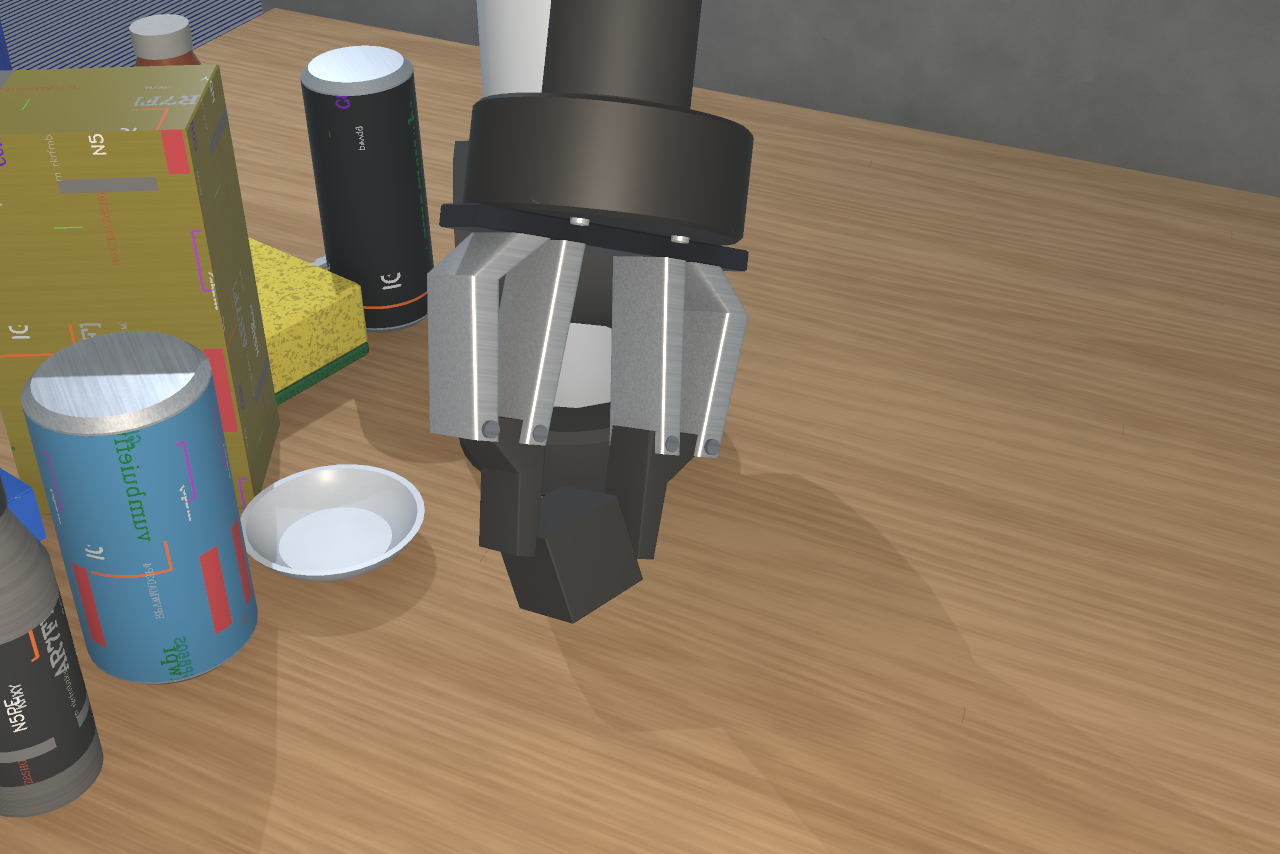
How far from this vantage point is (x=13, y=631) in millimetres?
569

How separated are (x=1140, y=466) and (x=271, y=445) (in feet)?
1.270

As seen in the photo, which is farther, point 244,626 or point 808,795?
point 244,626

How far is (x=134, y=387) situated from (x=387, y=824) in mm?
176

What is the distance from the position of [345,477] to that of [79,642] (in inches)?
5.14

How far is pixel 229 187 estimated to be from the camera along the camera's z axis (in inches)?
28.50

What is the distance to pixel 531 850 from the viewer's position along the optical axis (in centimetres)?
59.0

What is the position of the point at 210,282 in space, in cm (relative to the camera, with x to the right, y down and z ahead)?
(-17.1, -5.7, 69.4)

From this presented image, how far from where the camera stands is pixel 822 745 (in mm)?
628

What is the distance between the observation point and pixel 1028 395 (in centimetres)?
81.5

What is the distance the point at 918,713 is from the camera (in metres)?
0.641

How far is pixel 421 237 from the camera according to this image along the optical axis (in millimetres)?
861

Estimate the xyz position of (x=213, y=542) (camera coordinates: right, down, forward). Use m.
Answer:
(-0.157, 0.042, 0.641)

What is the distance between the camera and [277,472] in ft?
2.557

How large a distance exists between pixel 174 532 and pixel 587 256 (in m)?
0.197

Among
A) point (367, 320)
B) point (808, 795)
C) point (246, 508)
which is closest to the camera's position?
point (808, 795)

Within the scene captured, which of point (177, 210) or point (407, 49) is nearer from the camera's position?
point (177, 210)

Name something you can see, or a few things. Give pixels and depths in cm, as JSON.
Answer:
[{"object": "box", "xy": [129, 239], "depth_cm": 68.3}]
